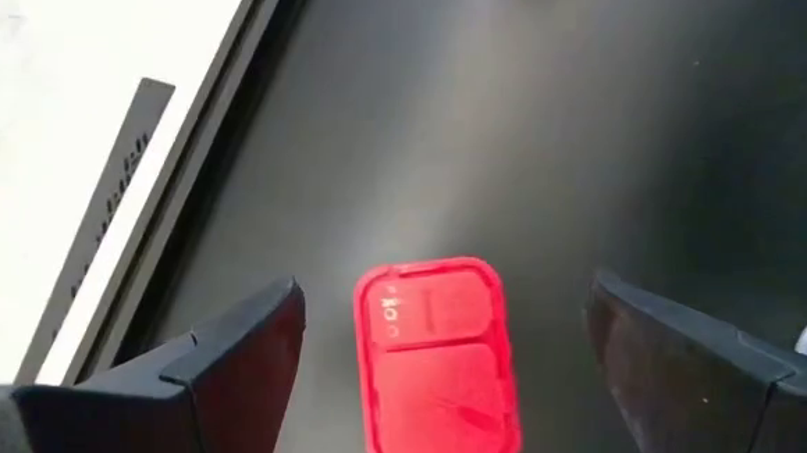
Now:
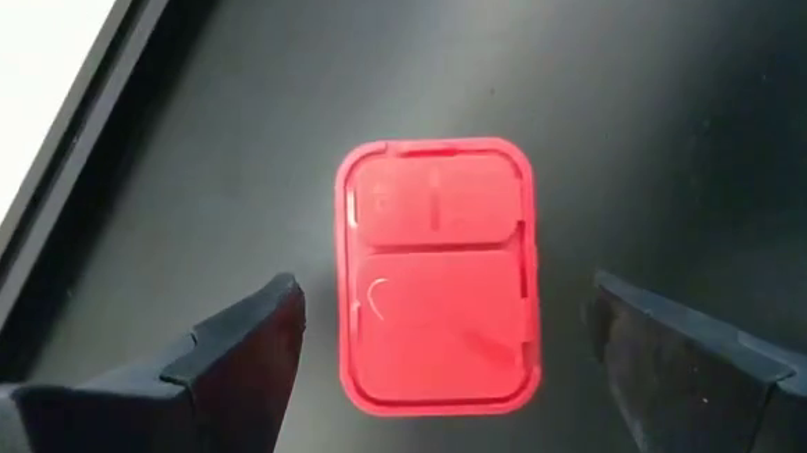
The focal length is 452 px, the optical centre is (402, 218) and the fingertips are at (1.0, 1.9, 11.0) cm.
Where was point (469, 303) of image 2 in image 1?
[460, 386]
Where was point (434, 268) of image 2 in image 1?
[432, 361]
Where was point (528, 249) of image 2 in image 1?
[501, 341]
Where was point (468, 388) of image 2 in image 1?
out of view
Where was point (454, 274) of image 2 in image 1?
[447, 364]
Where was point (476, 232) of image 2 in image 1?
[460, 330]
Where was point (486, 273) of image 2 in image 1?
[470, 361]
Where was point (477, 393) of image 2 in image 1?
out of view
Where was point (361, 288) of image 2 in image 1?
[379, 381]
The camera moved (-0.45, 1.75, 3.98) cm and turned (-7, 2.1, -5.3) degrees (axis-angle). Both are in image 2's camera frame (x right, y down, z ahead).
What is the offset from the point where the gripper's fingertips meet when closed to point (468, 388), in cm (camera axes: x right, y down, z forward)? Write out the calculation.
Same point in image 1: out of view, so can't triangulate
Depth by eye ≈ 10.2 cm
Right of the camera = (x - centre x) · depth / focal length = (468 - 402) · 10.2 / 452 = 1.5 cm
Down from the camera = (y - centre y) · depth / focal length = (388 - 218) · 10.2 / 452 = 3.8 cm
Offset = (right, down, depth) - fingertips = (1.5, 3.8, 10.2) - (1.0, 1.9, 11.0) = (0.5, 1.9, -0.8) cm
Between the fingers? maybe
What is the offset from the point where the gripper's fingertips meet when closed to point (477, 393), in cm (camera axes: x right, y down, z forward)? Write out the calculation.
Same point in image 1: out of view, so can't triangulate
Depth by eye ≈ 10.2 cm
Right of the camera = (x - centre x) · depth / focal length = (477 - 402) · 10.2 / 452 = 1.7 cm
Down from the camera = (y - centre y) · depth / focal length = (393 - 218) · 10.2 / 452 = 3.9 cm
Offset = (right, down, depth) - fingertips = (1.7, 3.9, 10.2) - (1.0, 1.9, 11.0) = (0.7, 2.0, -0.8) cm
Between the fingers? maybe
